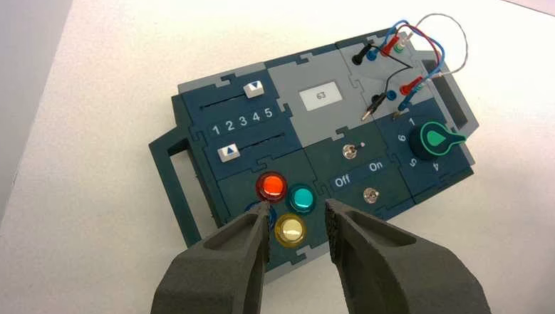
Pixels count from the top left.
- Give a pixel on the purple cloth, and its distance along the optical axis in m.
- not in this picture
- Where in the image do you see the bottom slider, and how far from the camera (in m)?
- x=229, y=152, 0.301 metres
- Tell me how far into the scene the small display sits, measured from the camera.
- 0.361 metres
- At which pixel can you see the green knob, and how far away, in m?
- x=435, y=139, 0.356 metres
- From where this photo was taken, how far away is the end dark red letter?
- no end dark red letter in view
